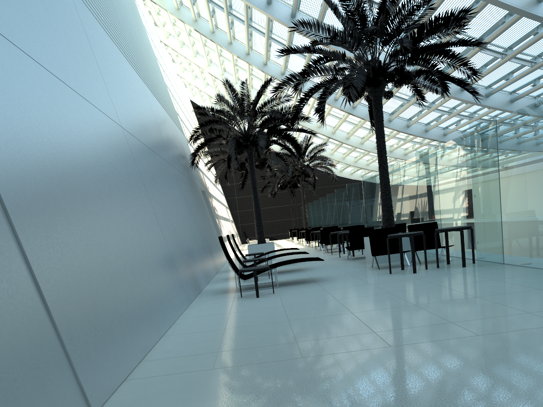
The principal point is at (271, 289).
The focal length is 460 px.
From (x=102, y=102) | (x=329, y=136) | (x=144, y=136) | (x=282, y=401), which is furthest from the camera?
(x=329, y=136)

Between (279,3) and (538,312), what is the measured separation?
1571 centimetres

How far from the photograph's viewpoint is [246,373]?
395 centimetres

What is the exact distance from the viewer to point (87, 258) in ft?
14.2

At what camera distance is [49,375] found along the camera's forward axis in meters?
3.02

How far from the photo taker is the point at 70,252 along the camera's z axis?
399 centimetres

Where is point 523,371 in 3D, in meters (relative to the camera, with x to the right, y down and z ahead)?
(1.77, 0.58, 3.25)

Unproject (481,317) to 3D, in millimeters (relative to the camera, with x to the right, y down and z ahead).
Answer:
(2222, 299, 4898)

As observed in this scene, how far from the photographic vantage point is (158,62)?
20.8 metres

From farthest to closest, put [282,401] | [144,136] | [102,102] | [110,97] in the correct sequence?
[144,136] > [110,97] > [102,102] > [282,401]

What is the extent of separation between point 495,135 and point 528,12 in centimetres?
489

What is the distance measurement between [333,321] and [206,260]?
25.5ft

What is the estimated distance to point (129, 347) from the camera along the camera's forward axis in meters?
4.59

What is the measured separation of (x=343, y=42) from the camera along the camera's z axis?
10248mm

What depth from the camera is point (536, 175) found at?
7438 mm

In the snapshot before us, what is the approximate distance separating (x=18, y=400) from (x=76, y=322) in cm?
109

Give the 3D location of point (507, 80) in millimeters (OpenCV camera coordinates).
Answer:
(7929, -7008, 15516)

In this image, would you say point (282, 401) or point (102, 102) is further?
point (102, 102)

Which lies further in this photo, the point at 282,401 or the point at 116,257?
the point at 116,257

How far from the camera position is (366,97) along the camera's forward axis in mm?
12129

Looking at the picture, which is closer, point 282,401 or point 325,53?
point 282,401

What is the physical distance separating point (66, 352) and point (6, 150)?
62.7 inches

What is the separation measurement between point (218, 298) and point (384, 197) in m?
5.53
